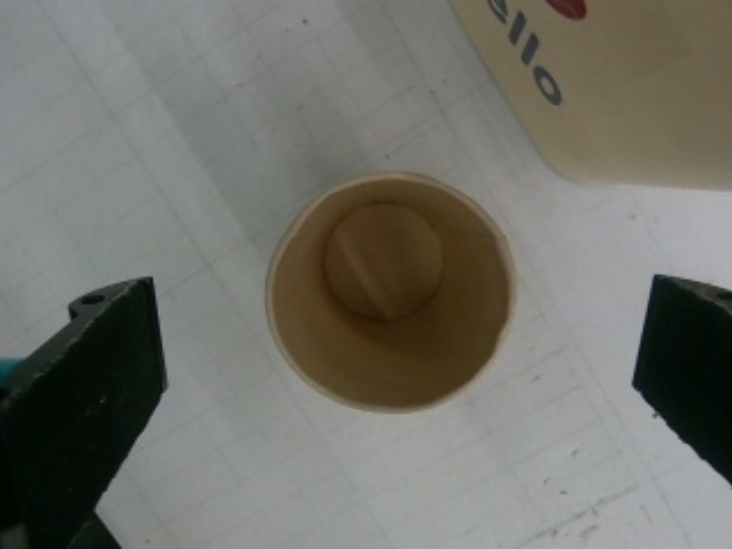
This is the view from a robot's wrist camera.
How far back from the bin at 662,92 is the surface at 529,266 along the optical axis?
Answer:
About 107 mm further away.
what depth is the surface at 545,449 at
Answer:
It's about 236 mm away.
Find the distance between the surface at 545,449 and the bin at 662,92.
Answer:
approx 173 mm
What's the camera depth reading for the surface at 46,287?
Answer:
222 mm from the camera.
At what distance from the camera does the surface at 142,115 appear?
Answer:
Looks like 212 mm.
